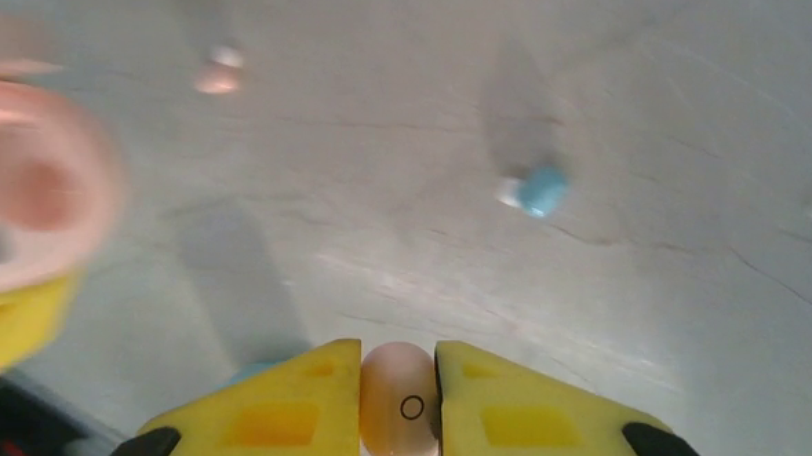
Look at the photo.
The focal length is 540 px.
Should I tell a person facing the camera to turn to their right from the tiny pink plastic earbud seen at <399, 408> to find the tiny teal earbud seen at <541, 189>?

no

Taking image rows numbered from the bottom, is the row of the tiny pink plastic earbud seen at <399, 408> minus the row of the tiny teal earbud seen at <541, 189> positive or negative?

negative

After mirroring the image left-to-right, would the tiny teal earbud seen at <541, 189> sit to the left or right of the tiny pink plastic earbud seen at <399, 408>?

left

